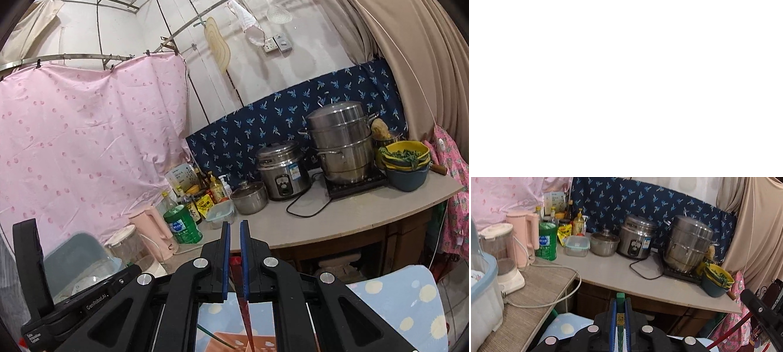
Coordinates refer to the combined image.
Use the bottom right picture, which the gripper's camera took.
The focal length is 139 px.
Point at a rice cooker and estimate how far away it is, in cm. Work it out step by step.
Location: (636, 239)
Edge pixels: (631, 258), (640, 217)
Size in the image = √((640 - 631)² + (258 - 217)²) = 42 px
Physical size ≈ 26.7 cm
Depth = focal length × physical size / size in the image = 139 × 26.7 / 42 = 88.4 cm
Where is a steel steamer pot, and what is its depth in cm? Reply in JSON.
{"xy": [687, 243], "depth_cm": 71.1}
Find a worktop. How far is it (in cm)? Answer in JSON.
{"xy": [624, 275], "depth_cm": 72.2}
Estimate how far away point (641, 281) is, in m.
0.71
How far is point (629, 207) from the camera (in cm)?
100.8
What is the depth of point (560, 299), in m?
0.43
